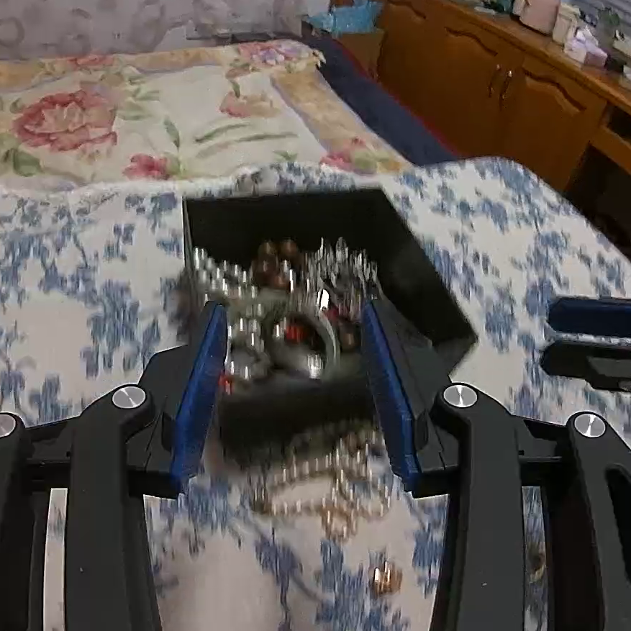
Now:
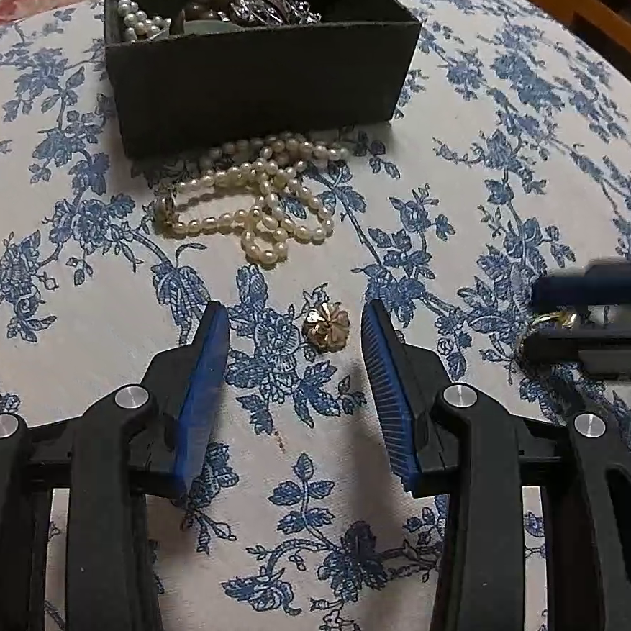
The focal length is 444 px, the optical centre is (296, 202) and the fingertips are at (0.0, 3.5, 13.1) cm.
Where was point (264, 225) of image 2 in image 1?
[339, 505]
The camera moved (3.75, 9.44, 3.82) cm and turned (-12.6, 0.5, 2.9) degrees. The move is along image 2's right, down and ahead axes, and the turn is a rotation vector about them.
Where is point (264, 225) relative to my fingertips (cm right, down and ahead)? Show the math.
Match in image 1: (339, 505)
Lens distortion: too large to triangulate
Estimated depth ≈ 16.8 cm
Right of the camera = (x − centre x) × depth ÷ focal length = (264 − 296) × 16.8 ÷ 444 = -1.2 cm
Down from the camera = (y − centre y) × depth ÷ focal length = (225 − 202) × 16.8 ÷ 444 = 0.9 cm
Offset = (right, down, depth) − fingertips = (-1.2, 0.9, 16.8) − (0.0, 3.5, 13.1) = (-1.2, -2.6, 3.7) cm
Would closing now pinch that exact spot? no
